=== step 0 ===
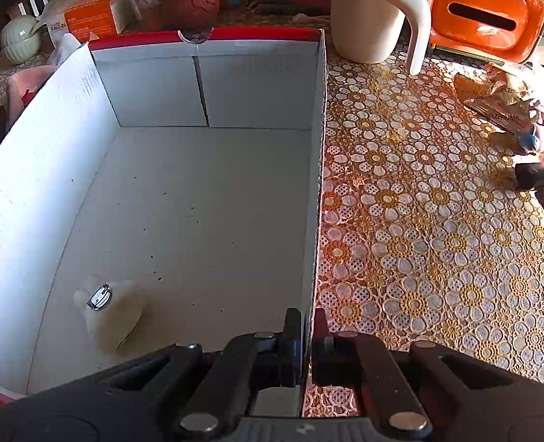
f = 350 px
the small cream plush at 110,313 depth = 0.201m
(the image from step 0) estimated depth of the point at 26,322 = 0.209m
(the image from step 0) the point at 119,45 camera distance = 0.250m
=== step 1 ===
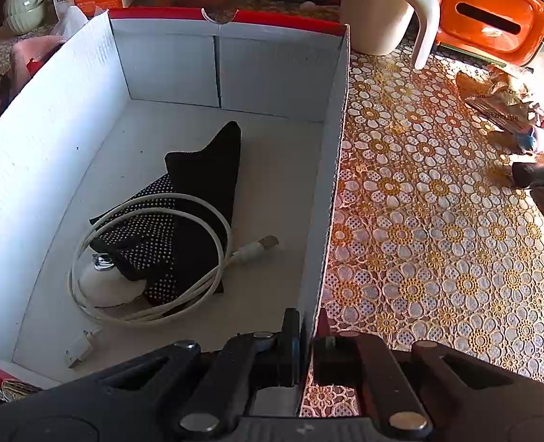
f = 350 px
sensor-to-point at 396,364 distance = 0.075m
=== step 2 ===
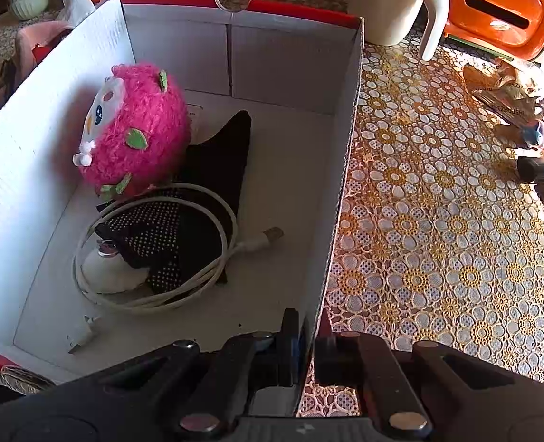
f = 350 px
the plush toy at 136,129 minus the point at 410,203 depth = -0.075m
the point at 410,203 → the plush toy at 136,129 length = 0.208m
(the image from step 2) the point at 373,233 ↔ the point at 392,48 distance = 0.261m
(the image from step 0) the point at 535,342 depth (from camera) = 0.203m
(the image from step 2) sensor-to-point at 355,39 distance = 0.226m
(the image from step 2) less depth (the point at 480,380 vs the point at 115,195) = the point at 480,380
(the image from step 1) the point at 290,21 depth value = 0.234m
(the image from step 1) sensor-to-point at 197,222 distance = 0.242m
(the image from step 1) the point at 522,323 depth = 0.222m
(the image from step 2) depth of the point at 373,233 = 0.254m
